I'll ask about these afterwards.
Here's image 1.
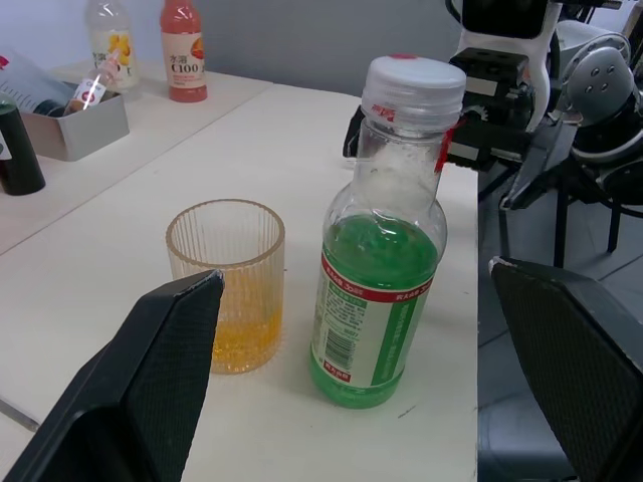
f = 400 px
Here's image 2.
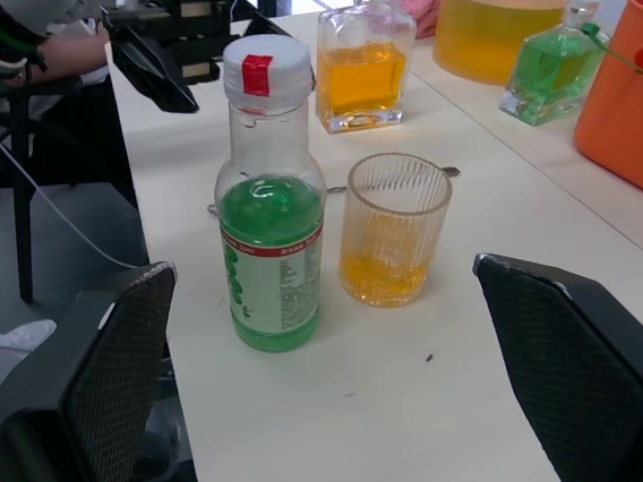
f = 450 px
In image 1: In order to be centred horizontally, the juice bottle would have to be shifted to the right.
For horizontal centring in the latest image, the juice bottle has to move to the left.
